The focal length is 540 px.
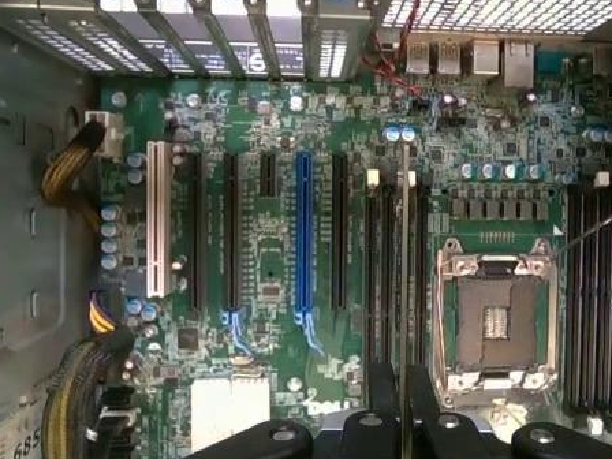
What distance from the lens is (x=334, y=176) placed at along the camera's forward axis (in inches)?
12.12

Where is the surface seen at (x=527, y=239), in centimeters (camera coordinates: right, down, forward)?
(13.5, 0.6, 31.6)

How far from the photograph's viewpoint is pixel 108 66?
29.2 centimetres

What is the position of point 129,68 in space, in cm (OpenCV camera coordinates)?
(-9.5, -8.7, 29.8)

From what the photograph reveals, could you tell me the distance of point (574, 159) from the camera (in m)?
0.313

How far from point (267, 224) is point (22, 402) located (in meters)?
0.146

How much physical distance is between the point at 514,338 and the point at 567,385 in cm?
4.5

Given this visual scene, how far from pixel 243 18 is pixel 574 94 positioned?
8.37 inches

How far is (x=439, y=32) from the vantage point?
0.276 m

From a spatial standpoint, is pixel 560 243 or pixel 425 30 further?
pixel 560 243

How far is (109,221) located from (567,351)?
0.921 ft

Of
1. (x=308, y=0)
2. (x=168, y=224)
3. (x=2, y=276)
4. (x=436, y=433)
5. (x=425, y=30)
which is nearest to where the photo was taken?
(x=436, y=433)

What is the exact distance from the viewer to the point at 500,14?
0.246 m

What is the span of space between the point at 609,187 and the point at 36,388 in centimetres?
32.6

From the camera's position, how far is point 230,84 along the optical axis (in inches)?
12.37

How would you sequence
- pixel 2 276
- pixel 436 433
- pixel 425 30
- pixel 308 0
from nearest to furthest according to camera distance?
pixel 436 433, pixel 308 0, pixel 2 276, pixel 425 30

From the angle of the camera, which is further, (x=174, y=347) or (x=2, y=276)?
(x=174, y=347)

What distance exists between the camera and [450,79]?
311 millimetres

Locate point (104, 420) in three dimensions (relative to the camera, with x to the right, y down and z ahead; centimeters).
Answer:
(-11.1, 10.6, 31.2)

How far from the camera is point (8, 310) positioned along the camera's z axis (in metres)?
0.242

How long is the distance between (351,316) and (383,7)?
6.77 inches

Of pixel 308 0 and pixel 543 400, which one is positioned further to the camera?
pixel 543 400

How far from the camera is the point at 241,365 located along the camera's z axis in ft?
1.055
